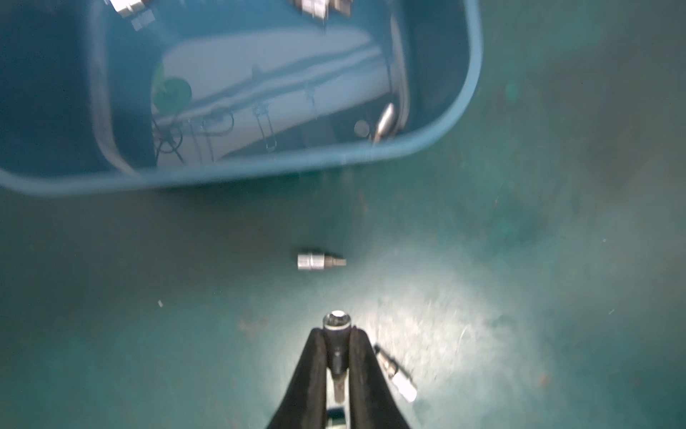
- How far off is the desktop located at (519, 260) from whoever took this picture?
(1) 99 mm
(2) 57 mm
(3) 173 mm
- (3) 173 mm
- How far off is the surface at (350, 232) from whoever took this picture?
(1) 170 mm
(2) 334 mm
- (1) 170 mm
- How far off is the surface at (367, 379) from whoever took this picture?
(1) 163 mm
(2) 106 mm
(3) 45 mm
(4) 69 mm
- (4) 69 mm
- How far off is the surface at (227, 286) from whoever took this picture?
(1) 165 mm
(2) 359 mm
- (1) 165 mm
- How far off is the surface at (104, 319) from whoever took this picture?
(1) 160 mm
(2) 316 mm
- (1) 160 mm
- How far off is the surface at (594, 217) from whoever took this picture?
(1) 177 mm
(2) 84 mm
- (1) 177 mm
